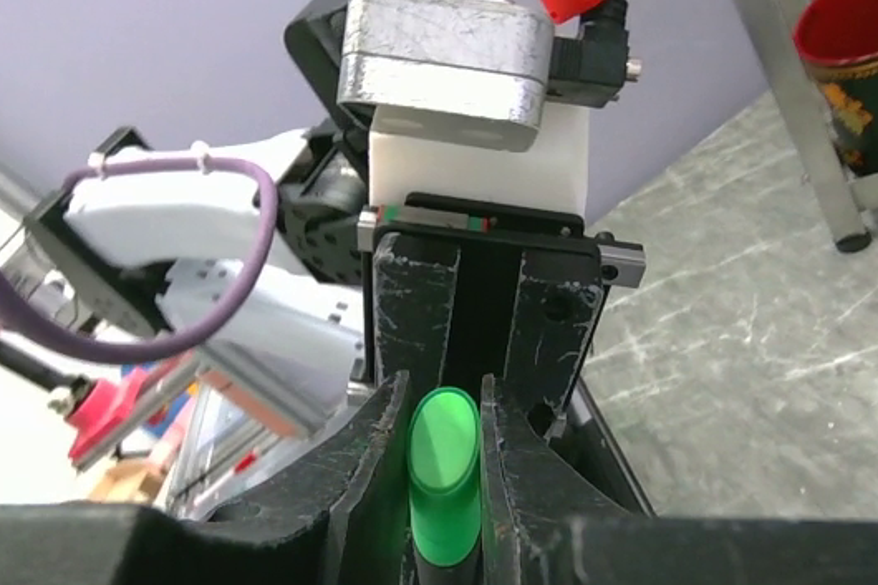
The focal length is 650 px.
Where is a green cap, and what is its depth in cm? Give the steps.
Location: (444, 426)
Endpoints: (443, 388), (443, 565)
Size in pixels = 565 − 388 = 177 px
Actual size ≈ 3.8 cm
Depth = focal length × actual size ÷ size in pixels = 650 × 3.8 ÷ 177 = 14.0 cm
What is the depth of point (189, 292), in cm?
43.8
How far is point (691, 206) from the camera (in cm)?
60.0
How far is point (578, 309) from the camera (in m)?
0.16
